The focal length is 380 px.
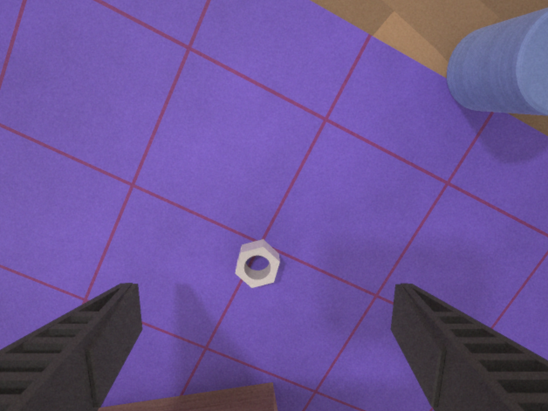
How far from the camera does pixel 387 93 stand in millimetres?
143

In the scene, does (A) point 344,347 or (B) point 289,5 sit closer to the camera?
(B) point 289,5

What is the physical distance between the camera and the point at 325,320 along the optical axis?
169 mm

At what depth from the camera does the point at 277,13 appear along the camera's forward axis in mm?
134

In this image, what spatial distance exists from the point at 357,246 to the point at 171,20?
11.2 cm

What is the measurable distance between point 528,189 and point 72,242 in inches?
7.37

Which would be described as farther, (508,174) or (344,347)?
(344,347)

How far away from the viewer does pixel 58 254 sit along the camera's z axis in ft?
0.513

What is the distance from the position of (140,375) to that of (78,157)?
102 millimetres

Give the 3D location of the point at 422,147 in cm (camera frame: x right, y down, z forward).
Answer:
(5.8, -2.3, 14.9)

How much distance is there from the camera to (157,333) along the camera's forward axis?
0.168 metres

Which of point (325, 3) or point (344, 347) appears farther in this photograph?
point (344, 347)

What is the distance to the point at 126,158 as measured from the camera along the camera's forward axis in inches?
5.75

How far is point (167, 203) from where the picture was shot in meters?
0.152

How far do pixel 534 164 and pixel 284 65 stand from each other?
107 millimetres

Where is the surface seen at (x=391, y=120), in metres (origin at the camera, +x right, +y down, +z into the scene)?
(0.045, -0.032, 0.145)

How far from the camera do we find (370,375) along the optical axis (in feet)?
0.583

